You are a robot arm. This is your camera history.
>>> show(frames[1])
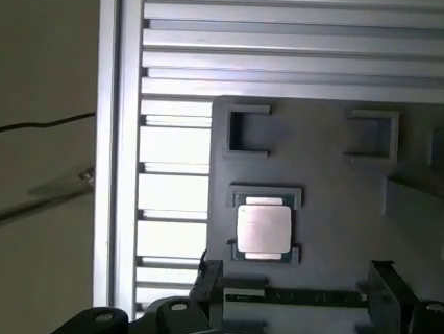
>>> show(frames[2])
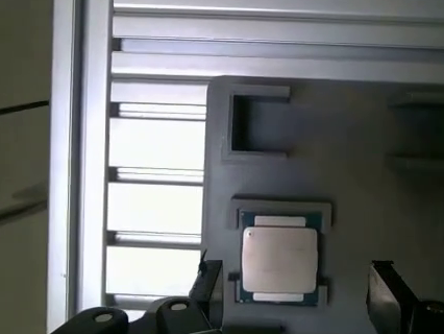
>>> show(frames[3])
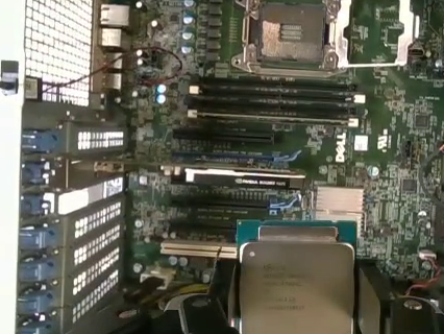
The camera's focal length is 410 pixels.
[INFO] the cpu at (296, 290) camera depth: 15.4 cm.
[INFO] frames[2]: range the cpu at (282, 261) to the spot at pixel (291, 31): 13.4 cm.
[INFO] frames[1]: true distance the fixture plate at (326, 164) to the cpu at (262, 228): 7.3 cm.
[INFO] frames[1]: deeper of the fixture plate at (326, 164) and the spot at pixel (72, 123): The spot at pixel (72, 123).
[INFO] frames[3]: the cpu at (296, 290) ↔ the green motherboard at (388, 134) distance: 24.9 cm.
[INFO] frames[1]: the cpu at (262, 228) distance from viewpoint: 32.3 cm.
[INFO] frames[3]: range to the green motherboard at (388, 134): 35.7 cm.
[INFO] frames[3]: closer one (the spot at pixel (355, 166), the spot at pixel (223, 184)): The spot at pixel (223, 184).
